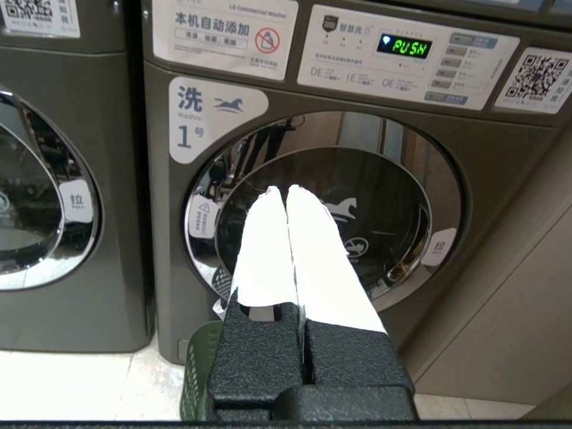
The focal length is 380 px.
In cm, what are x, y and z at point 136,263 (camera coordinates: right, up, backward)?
(-34.2, -11.1, -85.0)

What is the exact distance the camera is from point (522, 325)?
96.5 cm

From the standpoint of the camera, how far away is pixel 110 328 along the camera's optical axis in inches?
38.29

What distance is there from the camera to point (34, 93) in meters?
0.55

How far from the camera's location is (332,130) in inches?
23.68

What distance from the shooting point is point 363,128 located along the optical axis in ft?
1.98

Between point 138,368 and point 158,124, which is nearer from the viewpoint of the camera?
point 158,124

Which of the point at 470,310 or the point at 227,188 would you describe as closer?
the point at 227,188

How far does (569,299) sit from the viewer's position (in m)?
0.90

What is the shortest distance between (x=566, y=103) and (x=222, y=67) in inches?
19.91

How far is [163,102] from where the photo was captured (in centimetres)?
56.8

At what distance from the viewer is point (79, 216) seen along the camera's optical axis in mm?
715

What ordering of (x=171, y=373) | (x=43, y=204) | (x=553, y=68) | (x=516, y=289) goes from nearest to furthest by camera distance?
(x=553, y=68), (x=43, y=204), (x=516, y=289), (x=171, y=373)

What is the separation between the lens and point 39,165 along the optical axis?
2.103 feet

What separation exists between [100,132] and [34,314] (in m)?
0.57

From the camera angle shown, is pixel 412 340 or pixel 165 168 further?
pixel 412 340

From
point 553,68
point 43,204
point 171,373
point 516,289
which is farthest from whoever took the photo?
point 171,373

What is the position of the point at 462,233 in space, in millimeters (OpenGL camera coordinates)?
(335, -36, -774)

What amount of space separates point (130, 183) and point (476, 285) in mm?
776

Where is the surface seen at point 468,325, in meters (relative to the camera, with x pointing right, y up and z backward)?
(0.440, -0.270, -0.974)

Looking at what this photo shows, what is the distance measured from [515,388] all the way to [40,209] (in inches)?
51.85

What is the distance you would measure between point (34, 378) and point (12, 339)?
119 millimetres

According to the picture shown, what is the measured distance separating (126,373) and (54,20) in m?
0.89
